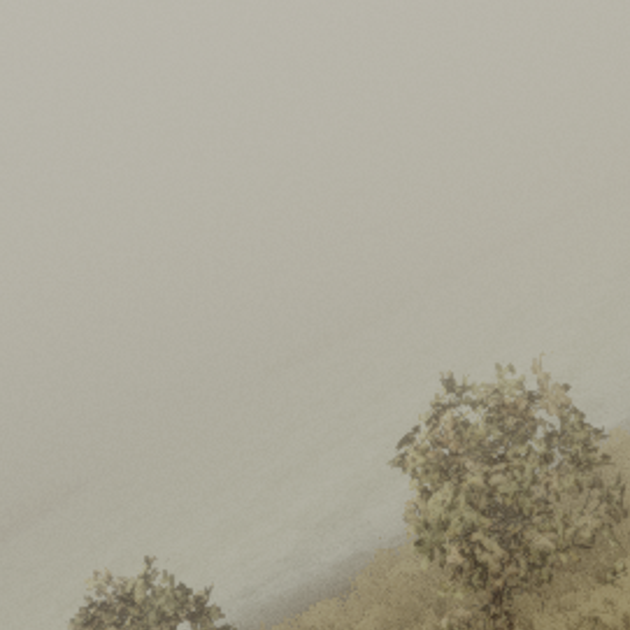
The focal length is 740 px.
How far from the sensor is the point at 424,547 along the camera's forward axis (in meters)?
8.22

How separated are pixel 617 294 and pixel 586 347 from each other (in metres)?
7.03

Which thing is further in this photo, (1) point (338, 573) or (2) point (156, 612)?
(1) point (338, 573)

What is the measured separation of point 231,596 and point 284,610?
9.64ft

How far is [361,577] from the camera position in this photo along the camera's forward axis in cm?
1124

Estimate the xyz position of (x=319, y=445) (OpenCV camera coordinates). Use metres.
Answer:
(0.28, 4.83, 28.70)

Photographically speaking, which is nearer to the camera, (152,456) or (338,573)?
(338,573)

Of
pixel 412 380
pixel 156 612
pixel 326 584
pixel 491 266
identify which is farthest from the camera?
pixel 491 266

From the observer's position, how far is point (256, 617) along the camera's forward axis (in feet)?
47.3

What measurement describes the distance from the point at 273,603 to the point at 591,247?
3429 centimetres

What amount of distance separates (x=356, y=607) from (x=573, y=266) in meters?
32.2

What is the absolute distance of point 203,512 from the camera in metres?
27.7

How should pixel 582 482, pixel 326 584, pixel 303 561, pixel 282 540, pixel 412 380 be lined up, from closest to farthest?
pixel 582 482
pixel 326 584
pixel 303 561
pixel 282 540
pixel 412 380

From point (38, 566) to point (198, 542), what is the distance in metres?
14.7

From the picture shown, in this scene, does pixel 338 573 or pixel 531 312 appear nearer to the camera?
pixel 338 573

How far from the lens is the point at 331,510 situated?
18.9 metres
